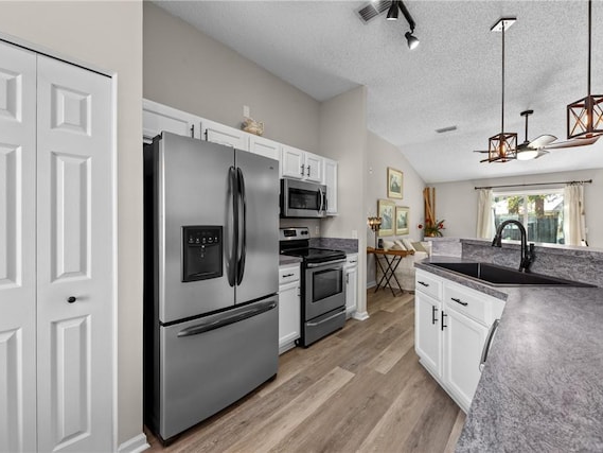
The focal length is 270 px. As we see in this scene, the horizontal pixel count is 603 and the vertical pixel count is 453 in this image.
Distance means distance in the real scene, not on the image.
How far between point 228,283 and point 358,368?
144 centimetres

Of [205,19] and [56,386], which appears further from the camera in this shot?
[205,19]

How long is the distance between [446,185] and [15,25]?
8.92m

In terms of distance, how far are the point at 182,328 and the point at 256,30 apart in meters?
2.62

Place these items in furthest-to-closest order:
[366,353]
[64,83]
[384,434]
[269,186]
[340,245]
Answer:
[340,245]
[366,353]
[269,186]
[384,434]
[64,83]

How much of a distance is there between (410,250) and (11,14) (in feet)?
16.7

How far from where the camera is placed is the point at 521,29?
2.58m

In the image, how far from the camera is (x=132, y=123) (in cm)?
148

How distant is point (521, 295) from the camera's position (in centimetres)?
137

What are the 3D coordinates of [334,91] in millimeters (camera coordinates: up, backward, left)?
(1841, -3780, -437)

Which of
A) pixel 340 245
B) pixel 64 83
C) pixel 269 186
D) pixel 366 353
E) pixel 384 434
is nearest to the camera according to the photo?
pixel 64 83

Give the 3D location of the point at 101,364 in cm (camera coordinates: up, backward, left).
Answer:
(-71, -137, 104)

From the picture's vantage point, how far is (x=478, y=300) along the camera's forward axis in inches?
65.8

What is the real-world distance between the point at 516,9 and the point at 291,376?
3511 mm

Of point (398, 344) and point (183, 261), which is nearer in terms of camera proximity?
point (183, 261)

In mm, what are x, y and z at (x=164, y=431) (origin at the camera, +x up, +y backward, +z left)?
(-1159, -1525, 779)

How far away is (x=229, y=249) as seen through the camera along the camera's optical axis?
5.97ft

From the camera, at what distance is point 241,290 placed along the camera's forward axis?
1.90 m

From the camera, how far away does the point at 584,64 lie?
318cm

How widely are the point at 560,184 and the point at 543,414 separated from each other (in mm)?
8486

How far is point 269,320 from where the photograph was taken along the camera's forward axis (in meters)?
2.12

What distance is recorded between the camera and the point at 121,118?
1434mm

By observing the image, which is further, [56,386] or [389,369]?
[389,369]
